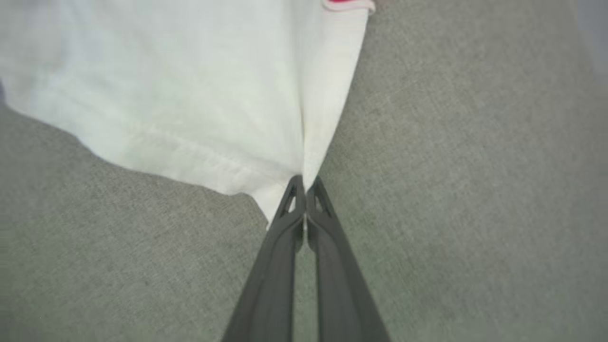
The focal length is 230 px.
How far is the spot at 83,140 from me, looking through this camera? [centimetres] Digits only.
11.2

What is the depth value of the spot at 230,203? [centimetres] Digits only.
11.9

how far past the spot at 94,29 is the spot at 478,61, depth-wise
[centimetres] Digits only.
3.0

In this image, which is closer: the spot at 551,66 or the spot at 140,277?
spot at 140,277

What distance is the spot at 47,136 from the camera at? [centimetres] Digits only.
11.2

